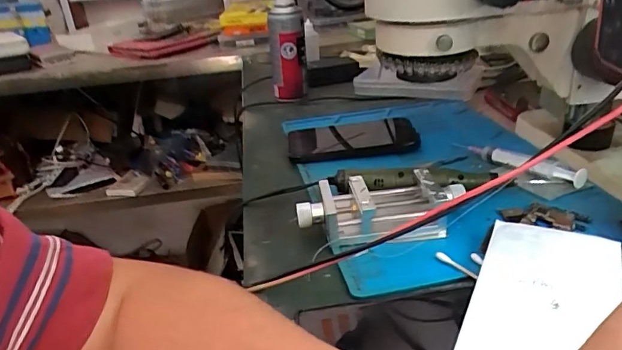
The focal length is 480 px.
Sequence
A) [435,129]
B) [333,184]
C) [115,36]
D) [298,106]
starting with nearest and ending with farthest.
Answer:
1. [333,184]
2. [435,129]
3. [298,106]
4. [115,36]

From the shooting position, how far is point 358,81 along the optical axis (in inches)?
27.98

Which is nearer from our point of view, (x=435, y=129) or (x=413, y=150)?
(x=413, y=150)

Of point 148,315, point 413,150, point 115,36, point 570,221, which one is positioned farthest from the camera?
point 115,36

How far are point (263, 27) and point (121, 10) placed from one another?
1.667 ft

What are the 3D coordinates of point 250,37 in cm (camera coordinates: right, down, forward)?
(-11.9, -26.9, 93.1)

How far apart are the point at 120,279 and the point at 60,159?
90.0 centimetres

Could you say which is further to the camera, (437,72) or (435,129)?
(435,129)

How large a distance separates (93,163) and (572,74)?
100.0 cm

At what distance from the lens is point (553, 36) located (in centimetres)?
38.9

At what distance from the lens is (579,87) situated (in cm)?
40.8

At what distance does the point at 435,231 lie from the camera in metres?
0.383

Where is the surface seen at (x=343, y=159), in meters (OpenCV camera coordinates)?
(0.035, -0.017, 0.515)

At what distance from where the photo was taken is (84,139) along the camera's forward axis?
3.816 ft

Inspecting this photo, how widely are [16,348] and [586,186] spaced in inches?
16.99

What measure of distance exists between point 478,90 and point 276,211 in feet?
1.239

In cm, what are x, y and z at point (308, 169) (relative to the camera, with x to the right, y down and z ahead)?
(-0.2, -0.6, 51.9)

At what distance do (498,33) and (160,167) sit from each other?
817 mm

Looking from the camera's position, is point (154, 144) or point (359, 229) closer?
point (359, 229)

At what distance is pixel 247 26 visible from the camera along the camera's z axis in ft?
2.998

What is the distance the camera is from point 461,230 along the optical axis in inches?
15.44

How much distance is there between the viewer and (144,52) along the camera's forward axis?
89.7 centimetres

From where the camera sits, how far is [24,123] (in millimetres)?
1128
